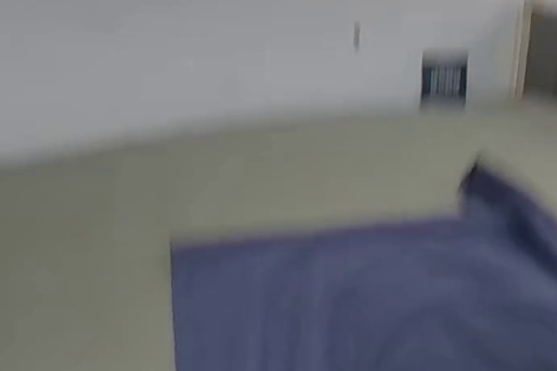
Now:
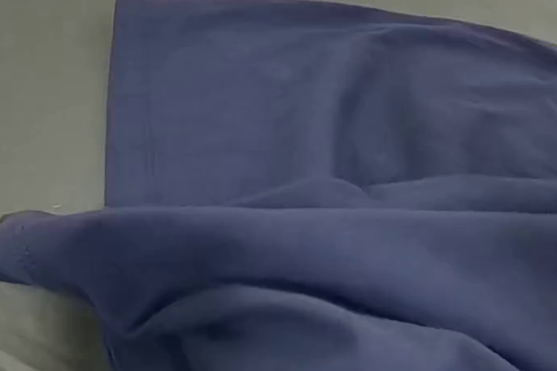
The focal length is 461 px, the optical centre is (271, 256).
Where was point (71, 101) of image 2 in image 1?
[173, 298]
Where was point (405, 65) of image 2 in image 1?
[325, 254]
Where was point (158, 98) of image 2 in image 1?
[211, 294]
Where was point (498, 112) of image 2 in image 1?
[373, 268]
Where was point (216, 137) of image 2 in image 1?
[238, 308]
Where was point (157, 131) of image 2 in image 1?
[214, 308]
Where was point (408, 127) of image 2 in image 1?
[322, 288]
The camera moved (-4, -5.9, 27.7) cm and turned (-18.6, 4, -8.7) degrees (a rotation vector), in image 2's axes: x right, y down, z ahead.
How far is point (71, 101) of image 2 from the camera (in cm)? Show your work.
Same point in image 1: (173, 298)
Lens distortion: too large to triangulate
Estimated depth ≈ 20.0 cm
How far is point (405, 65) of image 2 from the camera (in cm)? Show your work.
Same point in image 1: (325, 254)
Lens distortion: too large to triangulate
Estimated depth ≈ 25.5 cm
